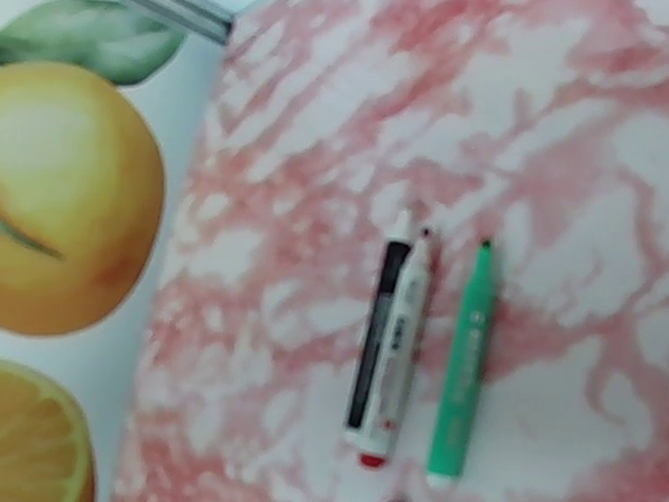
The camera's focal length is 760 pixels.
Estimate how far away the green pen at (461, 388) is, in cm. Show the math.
Real span ≈ 11.4 cm
Edge pixels: (442, 478), (492, 246)
Apparent span = √((492 − 442)² + (478 − 246)²) = 237 px
Depth = focal length × real span / apparent span = 760 × 11.4 / 237 = 36.6 cm
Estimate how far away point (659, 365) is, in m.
0.29
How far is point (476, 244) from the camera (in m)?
0.38
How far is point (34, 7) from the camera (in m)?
0.64
